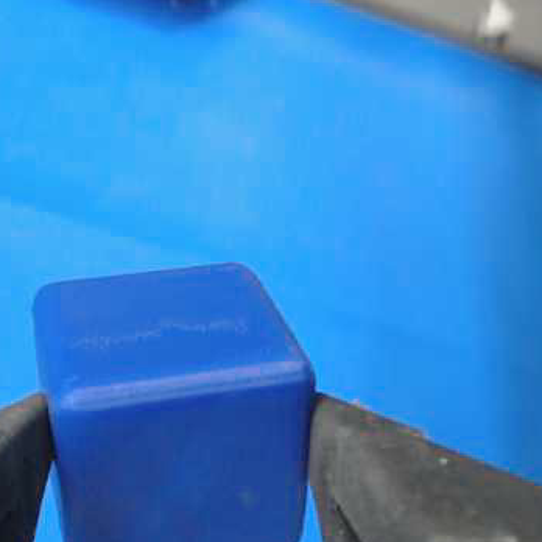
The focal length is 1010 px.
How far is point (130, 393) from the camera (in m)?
0.136
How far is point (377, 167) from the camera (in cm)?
45.9
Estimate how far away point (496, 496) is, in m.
0.101
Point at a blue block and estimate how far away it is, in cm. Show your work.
Pixel: (172, 416)
Endpoints: (54, 437), (311, 400)
Size in the image = √((311 - 54)² + (437 - 400)²) = 260 px
Actual size ≈ 3.6 cm
Depth = focal length × actual size / size in the image = 1010 × 3.6 / 260 = 14.0 cm
